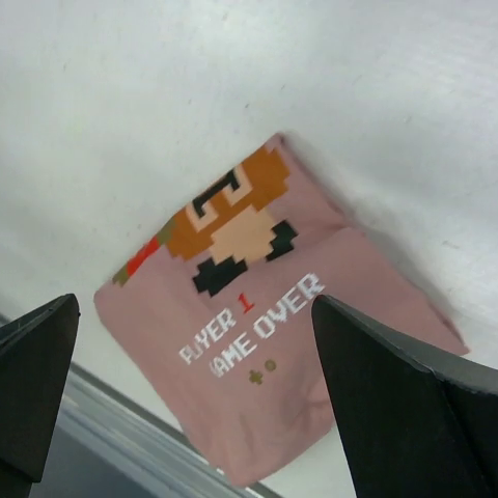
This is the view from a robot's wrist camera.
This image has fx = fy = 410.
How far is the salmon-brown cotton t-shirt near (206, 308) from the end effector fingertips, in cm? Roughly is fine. 15 cm
